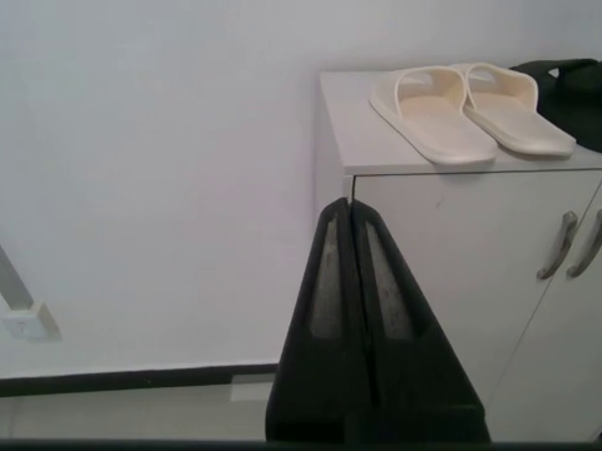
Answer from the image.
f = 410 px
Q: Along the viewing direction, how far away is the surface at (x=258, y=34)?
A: 61.7 cm
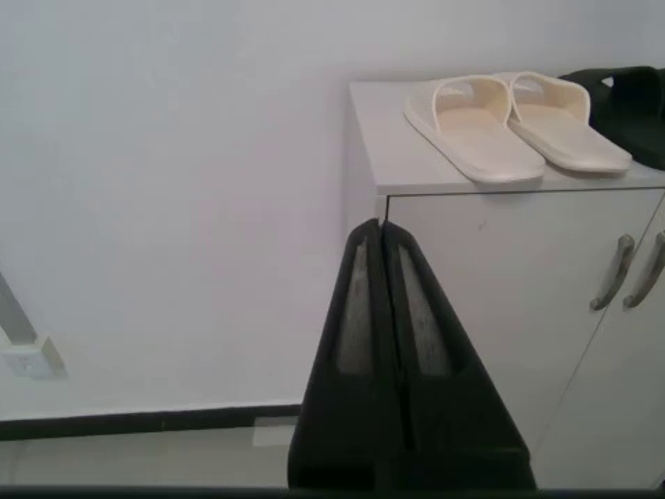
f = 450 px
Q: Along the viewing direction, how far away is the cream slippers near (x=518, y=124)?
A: 46.1 cm
